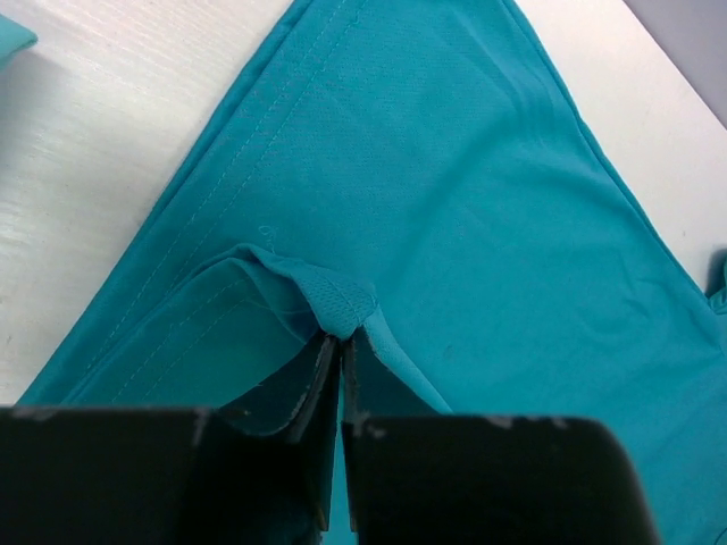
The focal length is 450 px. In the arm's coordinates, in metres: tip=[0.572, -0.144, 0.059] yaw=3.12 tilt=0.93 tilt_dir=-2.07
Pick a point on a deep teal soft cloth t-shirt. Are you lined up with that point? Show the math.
Deep teal soft cloth t-shirt: pixel (398, 176)
Where the gripper would land if lowered vertically: (307, 314)
Offset right in the image ≈ 0.036 m
Offset up in the image ≈ 0.056 m
Image right, in the arm's axes = (cos(yaw), sin(yaw)) = (cos(3.12), sin(3.12)) = (-1.000, 0.022)
Image up, in the arm's axes = (-sin(yaw), cos(yaw)) = (-0.022, -1.000)
Move = offset right * image right + offset up * image up = 0.036 * (-1.000, 0.022) + 0.056 * (-0.022, -1.000) = (-0.037, -0.055) m
Target = tip + move = (0.572, -0.144) + (-0.037, -0.055) = (0.535, -0.199) m
Length of the move = sqrt((-0.037)^2 + (-0.055)^2) = 0.066 m
Lined up (within 0.02 m)? 0.066 >= 0.02, so no
